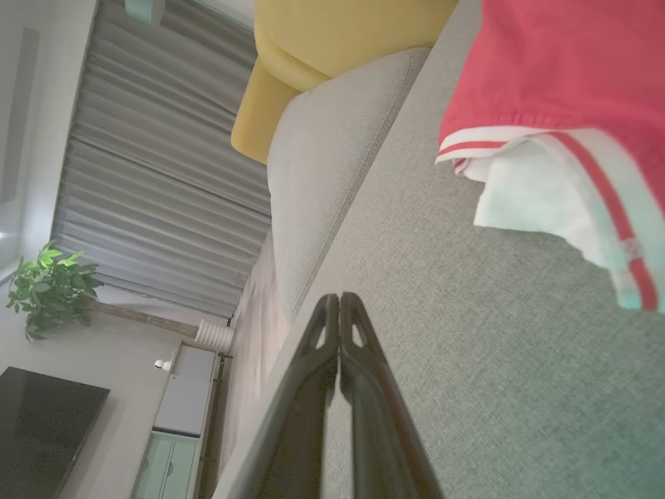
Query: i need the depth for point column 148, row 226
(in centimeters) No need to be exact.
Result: ~354 cm
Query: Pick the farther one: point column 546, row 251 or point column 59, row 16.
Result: point column 59, row 16
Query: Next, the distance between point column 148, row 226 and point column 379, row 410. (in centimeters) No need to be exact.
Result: ~396 cm
